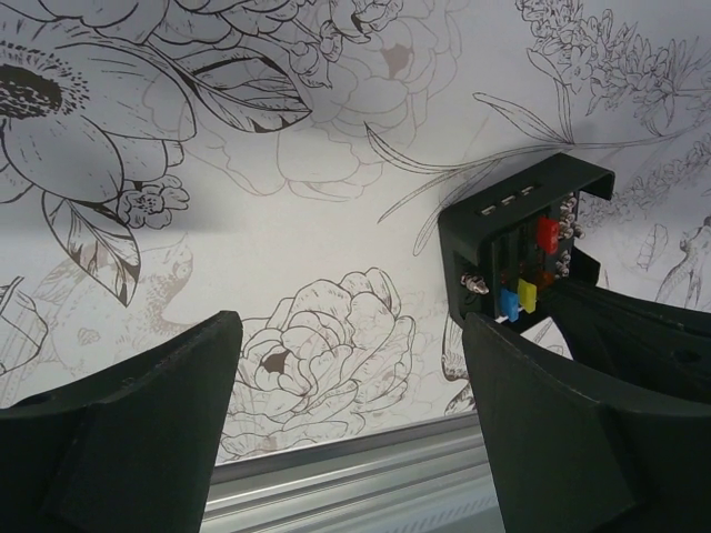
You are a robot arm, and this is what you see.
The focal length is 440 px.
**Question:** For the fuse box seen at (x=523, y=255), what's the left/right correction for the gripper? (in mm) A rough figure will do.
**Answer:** right by 96

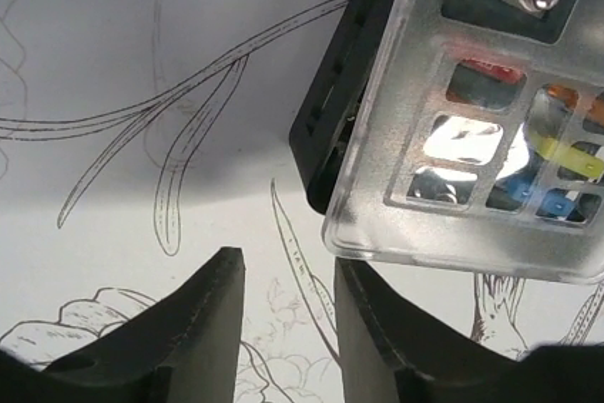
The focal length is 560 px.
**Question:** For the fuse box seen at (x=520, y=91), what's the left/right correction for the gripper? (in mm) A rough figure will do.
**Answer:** right by 55

